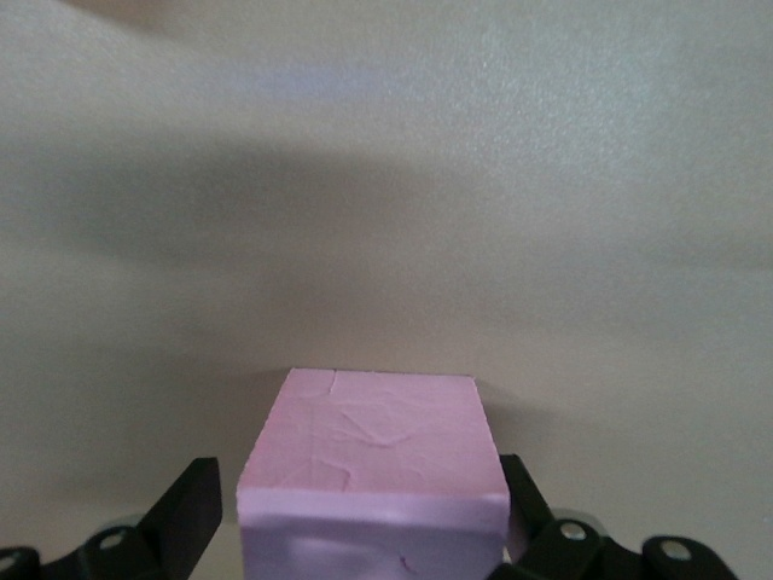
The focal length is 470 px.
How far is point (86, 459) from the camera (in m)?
0.169
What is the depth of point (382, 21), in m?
0.129
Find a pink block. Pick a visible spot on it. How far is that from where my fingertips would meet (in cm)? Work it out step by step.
Where the fingertips would meet: at (358, 462), depth: about 16.4 cm
Pink block: at (371, 480), depth: about 11.0 cm
Forward = object depth - fingertip depth = 11.0 - 16.4 = -5.4 cm
Right of the fingertips: about 0.7 cm
Down from the fingertips: about -1.5 cm
Straight-line distance = sqrt(forward^2 + right^2 + down^2) = sqrt((-5.4)^2 + 0.7^2 + (-1.5)^2) = 5.6 cm
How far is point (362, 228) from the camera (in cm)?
14.5
